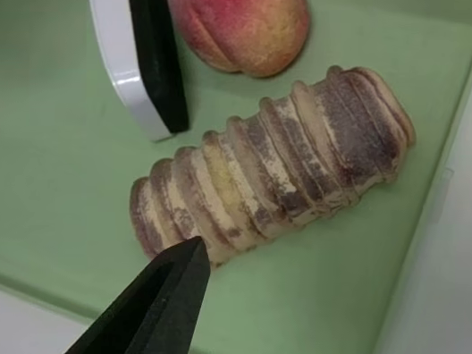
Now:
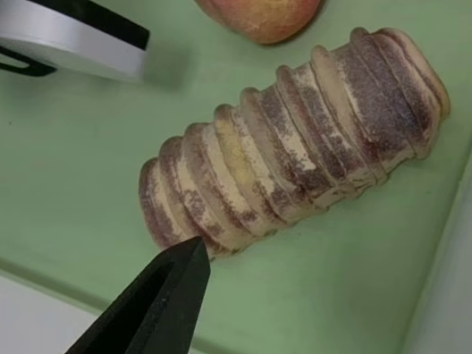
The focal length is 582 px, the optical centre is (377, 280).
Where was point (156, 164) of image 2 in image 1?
[147, 183]
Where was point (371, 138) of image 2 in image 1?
[346, 165]
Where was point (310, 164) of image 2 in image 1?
[291, 186]
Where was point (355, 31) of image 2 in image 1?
[331, 69]
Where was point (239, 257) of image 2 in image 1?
[222, 269]
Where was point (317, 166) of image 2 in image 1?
[298, 189]
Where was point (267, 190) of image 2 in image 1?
[252, 210]
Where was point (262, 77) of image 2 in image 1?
[245, 107]
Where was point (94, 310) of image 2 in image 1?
[85, 319]
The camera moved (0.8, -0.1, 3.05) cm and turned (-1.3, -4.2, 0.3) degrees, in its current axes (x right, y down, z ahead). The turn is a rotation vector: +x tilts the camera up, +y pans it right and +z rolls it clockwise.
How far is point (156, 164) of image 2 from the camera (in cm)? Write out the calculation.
Match in image 1: (147, 183)
Lens distortion: small
With the camera's turn undone = (147, 183) rotated by (1.3, 4.2, -0.3) degrees = (194, 173)
Shift in x = 194 - 156 = 38 px
Pixels from centre = 194 - 377 = -183 px
Depth = (focal length × move right - pixels from centre × move ahead) / shift = (582 × 0.8 - (-183) × 3.05) / 38 = (465.6 - (-558.15)) / 38 = 1023.75 / 38 = 26.9 cm
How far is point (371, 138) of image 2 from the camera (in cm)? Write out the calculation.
Match in image 1: (346, 165)
Lens distortion: small
With the camera's turn undone = (346, 165) rotated by (1.3, 4.2, -0.3) degrees = (388, 151)
Shift in x = 388 - 371 = 17 px
Pixels from centre = 388 - 377 = 11 px
Depth = (focal length × move right - pixels from centre × move ahead) / shift = (582 × 0.8 - 11 × 3.05) / 17 = (465.6 - 33.55) / 17 = 432.05 / 17 = 25.4 cm
